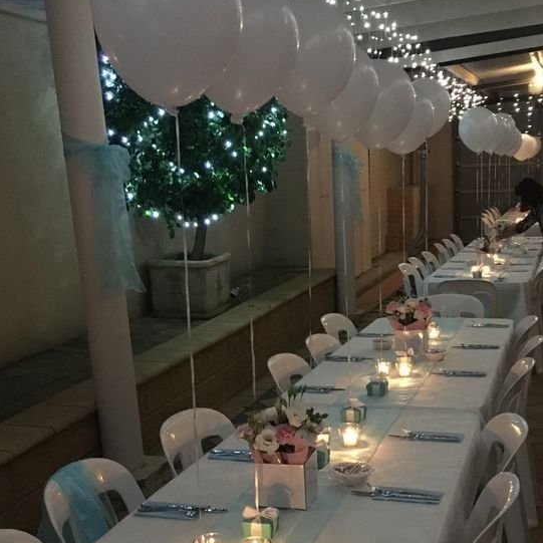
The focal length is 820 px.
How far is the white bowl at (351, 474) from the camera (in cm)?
259.8
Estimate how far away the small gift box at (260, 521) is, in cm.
223.6
